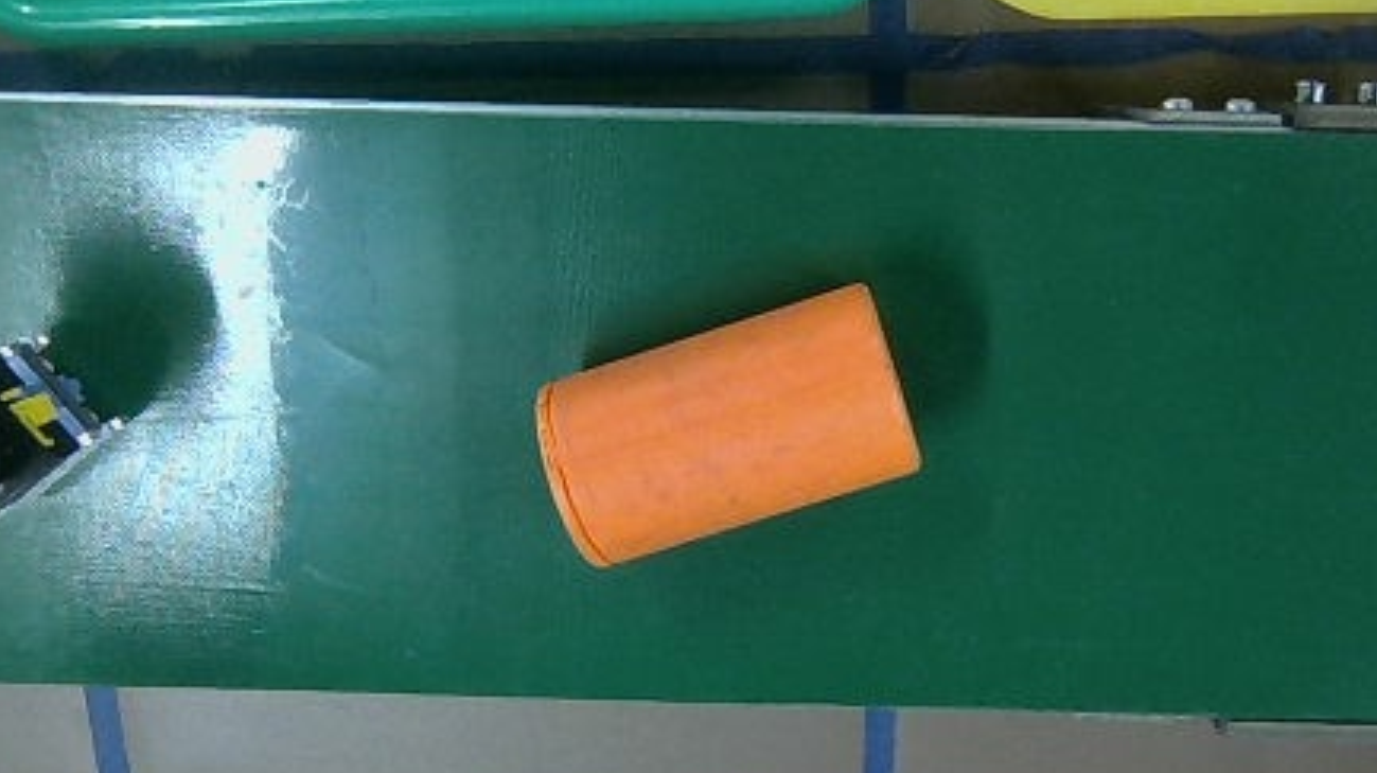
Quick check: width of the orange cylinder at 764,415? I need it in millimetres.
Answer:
around 44 mm
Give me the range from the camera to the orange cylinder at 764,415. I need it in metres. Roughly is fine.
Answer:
around 0.34 m
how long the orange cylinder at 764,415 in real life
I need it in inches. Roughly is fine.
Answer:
around 3 in
